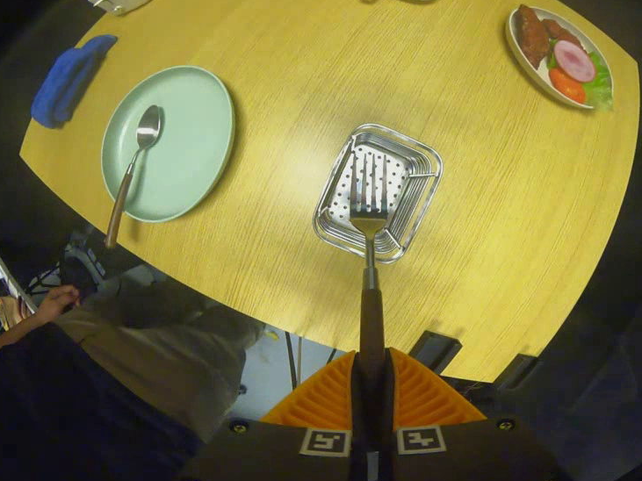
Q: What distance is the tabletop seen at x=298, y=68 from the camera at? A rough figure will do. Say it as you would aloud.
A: Two hundred seventy-two millimetres
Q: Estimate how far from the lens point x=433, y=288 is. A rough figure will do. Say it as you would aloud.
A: Three hundred eight millimetres
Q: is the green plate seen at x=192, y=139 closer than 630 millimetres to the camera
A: Yes
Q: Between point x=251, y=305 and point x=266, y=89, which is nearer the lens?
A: Point x=266, y=89
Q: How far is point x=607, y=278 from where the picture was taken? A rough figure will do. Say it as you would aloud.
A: Three hundred twenty-four millimetres
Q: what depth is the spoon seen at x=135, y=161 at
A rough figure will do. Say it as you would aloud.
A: Three hundred ten millimetres
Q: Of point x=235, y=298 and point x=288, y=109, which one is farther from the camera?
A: Point x=235, y=298
